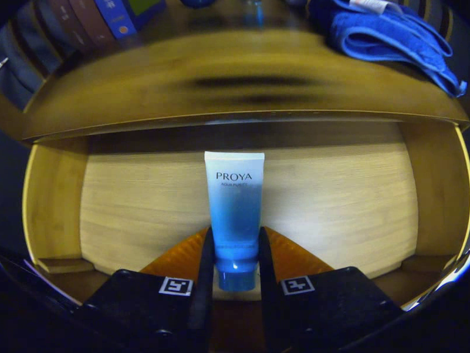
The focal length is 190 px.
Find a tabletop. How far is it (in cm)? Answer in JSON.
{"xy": [186, 87], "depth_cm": 12.0}
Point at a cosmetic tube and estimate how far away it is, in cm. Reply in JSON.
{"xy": [235, 210], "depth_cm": 11.3}
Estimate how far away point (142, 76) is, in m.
0.133
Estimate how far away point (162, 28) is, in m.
0.179
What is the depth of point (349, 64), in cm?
11.8
